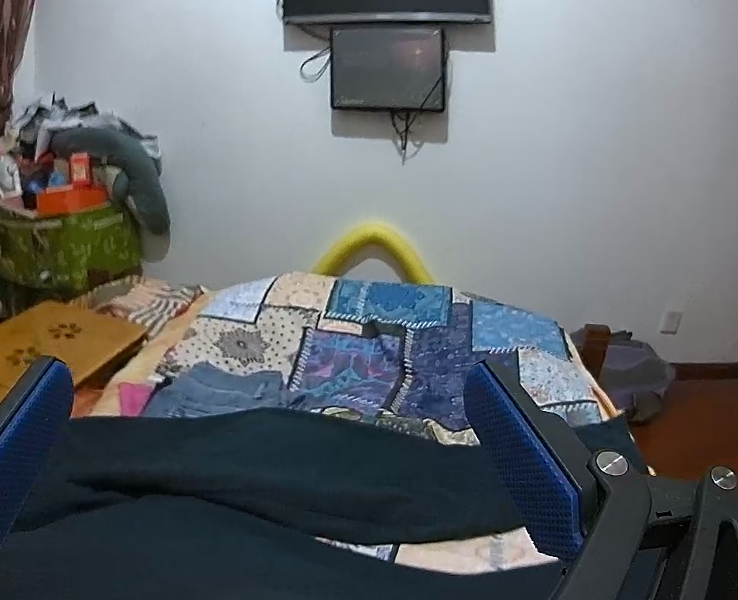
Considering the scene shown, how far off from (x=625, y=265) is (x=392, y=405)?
1340mm

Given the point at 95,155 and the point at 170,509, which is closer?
the point at 170,509

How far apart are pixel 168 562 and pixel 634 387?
1528 millimetres

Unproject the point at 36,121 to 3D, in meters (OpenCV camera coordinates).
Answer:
(-1.369, -0.724, 1.482)

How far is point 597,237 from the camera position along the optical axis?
1.581 metres

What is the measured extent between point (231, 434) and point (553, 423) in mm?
484

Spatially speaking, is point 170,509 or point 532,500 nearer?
point 532,500

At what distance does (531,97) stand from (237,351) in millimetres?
1267

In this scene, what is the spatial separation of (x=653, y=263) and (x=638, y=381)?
1.546 ft

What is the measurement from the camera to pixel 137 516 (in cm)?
35.3

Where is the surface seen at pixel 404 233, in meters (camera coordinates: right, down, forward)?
(0.129, -0.236, 1.676)

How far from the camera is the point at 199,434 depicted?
52.5 centimetres

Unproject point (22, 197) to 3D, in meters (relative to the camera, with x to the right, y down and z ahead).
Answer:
(-1.322, -0.364, 1.406)

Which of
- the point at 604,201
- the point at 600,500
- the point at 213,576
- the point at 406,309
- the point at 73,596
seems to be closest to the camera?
the point at 600,500

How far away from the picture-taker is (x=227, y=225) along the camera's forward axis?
176.3 cm

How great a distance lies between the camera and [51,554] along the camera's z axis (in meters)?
0.272

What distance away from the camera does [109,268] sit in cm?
159.4

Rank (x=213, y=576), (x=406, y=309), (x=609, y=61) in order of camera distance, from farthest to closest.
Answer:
(x=609, y=61)
(x=406, y=309)
(x=213, y=576)

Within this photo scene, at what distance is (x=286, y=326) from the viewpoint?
89.1 cm

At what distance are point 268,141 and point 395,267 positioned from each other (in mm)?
660

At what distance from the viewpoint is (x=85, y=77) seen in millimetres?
1593

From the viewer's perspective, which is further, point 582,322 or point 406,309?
point 582,322

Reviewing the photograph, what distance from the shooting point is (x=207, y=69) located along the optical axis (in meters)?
1.529
